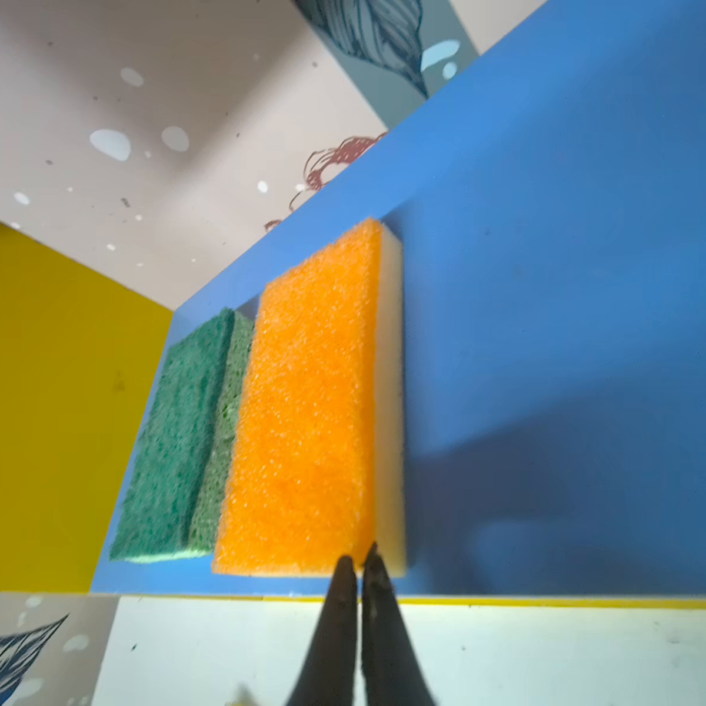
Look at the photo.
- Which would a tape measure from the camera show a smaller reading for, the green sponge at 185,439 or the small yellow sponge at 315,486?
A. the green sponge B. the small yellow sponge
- B
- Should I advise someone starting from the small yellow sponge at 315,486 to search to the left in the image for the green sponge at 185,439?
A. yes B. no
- A
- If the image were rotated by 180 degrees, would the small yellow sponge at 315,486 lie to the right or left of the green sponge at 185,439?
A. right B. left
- B
